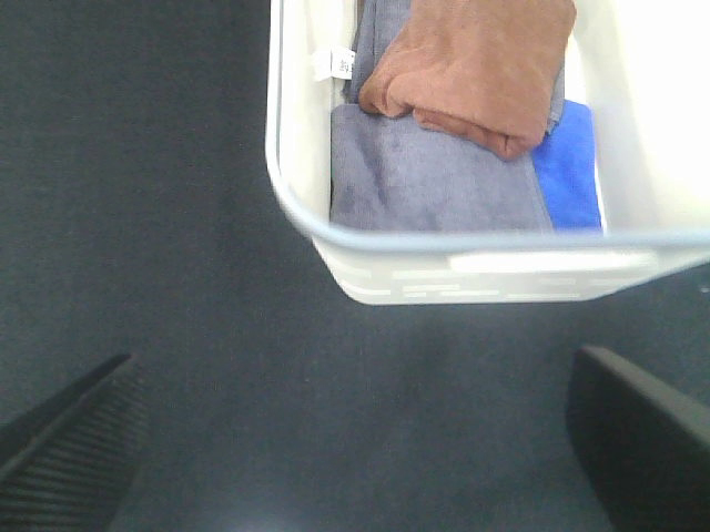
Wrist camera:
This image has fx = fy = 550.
<question>i need the depth for the folded brown towel at x=472, y=67
A rough figure will do. Say it as you would aloud.</question>
<answer>sixteen inches</answer>
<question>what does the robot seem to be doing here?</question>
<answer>it looks like it's putting folded towels into a basket or taking them out.</answer>
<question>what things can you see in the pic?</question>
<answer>a white basket, grey towels, a brown towel, something blue, a dark surface and gripper fingers</answer>
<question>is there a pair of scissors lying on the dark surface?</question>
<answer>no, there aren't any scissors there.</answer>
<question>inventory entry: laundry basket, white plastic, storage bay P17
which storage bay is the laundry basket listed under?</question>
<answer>it's listed under storage bay P17.</answer>
